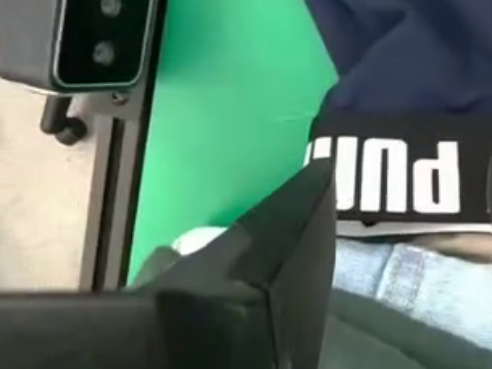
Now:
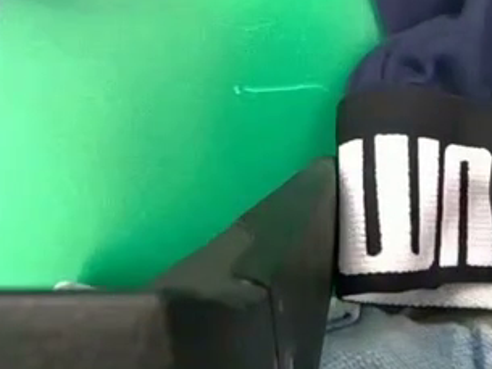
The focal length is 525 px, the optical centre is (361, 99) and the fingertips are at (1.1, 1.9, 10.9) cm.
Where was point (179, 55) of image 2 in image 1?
[241, 105]
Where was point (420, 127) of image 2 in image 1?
[363, 131]
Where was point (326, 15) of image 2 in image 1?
[312, 73]
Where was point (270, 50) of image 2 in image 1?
[285, 96]
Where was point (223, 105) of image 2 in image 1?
[266, 130]
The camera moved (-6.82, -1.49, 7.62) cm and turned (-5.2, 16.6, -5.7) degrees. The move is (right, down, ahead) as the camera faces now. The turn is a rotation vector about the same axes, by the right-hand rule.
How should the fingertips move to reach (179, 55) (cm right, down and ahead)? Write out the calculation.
Same point in image 1: (241, 105)
Lens distortion: small
Corrected for the turn = (241, 105) rotated by (5.2, -16.6, 5.7) degrees = (66, 33)
Shift in x = 66 - 179 = -113 px
Pixels from centre = 66 - 361 = -295 px
Depth = (focal length * move right - pixels from centre * move ahead) / shift = (525 * (-6.82) - (-295) * 7.62) / (-113) = (-3580.5 - (-2247.9)) / (-113) = -1332.6 / (-113) = 11.8 cm
Right of the camera = (x - centre x) * depth / focal length = (179 - 361) * 11.8 / 525 = -4.1 cm
Down from the camera = (y - centre y) * depth / focal length = (55 - 99) * 11.8 / 525 = -1.0 cm
From the fingertips = (right, down, depth) - fingertips = (-4.1, -1.0, 11.8) - (1.1, 1.9, 10.9) = (-5.2, -2.9, 0.9) cm
Is that point where the fingertips would close? no
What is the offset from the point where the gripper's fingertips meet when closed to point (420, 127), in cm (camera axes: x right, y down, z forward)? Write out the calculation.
Same point in image 1: (363, 131)
Lens distortion: small
Corrected for the turn = (363, 131) rotated by (5.2, -16.6, 5.7) degrees = (206, 76)
Shift in x = 206 - 420 = -214 px
Pixels from centre = 206 - 361 = -155 px
Depth = (focal length * move right - pixels from centre * move ahead) / shift = (525 * (-6.82) - (-155) * 7.62) / (-214) = (-3580.5 - (-1181.1)) / (-214) = -2399.4 / (-214) = 11.2 cm
Right of the camera = (x - centre x) * depth / focal length = (420 - 361) * 11.2 / 525 = 1.3 cm
Down from the camera = (y - centre y) * depth / focal length = (127 - 99) * 11.2 / 525 = 0.6 cm
From the fingertips = (right, down, depth) - fingertips = (1.3, 0.6, 11.2) - (1.1, 1.9, 10.9) = (0.2, -1.3, 0.3) cm
Is that point where the fingertips would close? maybe
